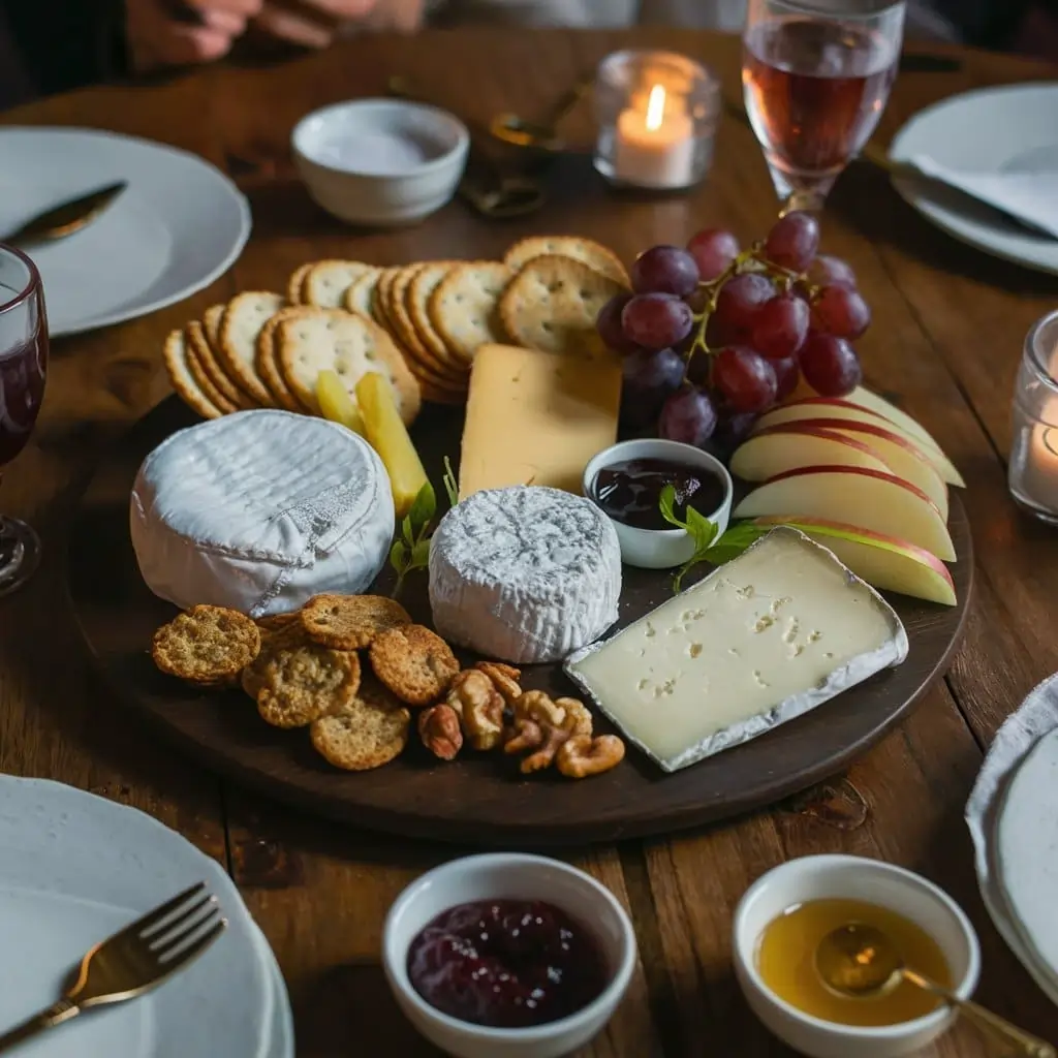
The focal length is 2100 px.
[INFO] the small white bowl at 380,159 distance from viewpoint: 1.11 m.
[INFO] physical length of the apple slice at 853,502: 0.08 m.
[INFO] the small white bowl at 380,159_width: 0.09 m.
